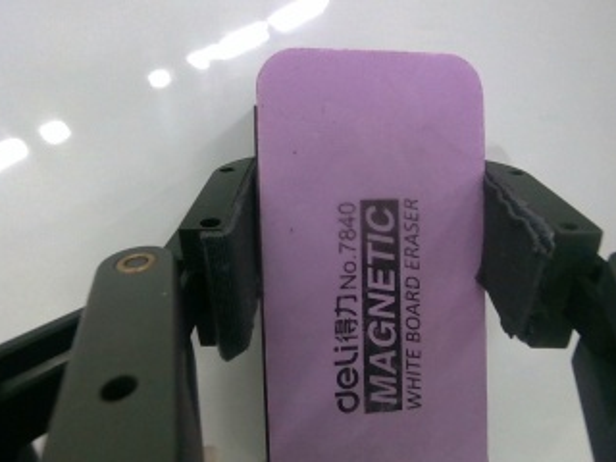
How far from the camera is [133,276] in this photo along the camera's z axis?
72mm

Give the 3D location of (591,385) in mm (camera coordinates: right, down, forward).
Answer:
(50, 27, 69)

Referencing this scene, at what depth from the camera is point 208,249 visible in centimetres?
7.6

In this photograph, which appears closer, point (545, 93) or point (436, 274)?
point (436, 274)

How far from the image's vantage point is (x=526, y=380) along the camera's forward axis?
0.145 meters

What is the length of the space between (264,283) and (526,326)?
56 mm

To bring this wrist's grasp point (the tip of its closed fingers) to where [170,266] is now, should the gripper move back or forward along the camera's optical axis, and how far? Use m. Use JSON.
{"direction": "back", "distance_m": 0.032}

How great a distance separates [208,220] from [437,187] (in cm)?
5.3

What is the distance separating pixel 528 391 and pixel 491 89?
0.354 ft

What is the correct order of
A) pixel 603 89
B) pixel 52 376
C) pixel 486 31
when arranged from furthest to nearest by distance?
1. pixel 603 89
2. pixel 486 31
3. pixel 52 376

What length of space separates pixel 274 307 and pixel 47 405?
4.5 centimetres

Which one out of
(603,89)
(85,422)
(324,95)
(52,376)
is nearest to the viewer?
(85,422)

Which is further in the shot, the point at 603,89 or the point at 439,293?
the point at 603,89

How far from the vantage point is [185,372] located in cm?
5.8

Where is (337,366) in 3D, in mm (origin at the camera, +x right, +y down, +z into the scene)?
(7, 32, 97)

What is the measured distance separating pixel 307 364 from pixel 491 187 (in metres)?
0.059

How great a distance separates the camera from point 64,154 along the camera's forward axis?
0.123 metres

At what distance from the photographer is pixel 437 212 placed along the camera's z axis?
0.319 ft

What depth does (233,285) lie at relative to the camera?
8.0 cm

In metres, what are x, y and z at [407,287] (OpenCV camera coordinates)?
(0.024, 0.013, 0.098)

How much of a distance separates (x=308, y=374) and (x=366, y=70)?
7.1cm

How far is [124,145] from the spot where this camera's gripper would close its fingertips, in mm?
73

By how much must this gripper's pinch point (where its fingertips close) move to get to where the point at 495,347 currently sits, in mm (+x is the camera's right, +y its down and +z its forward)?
(51, 45, 32)

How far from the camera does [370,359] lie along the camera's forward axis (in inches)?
3.84

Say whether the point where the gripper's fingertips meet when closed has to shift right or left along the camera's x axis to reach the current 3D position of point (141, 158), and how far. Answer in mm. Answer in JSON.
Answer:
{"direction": "left", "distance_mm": 63}

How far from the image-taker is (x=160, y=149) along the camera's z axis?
13.0 cm

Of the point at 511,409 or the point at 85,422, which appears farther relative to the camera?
the point at 511,409
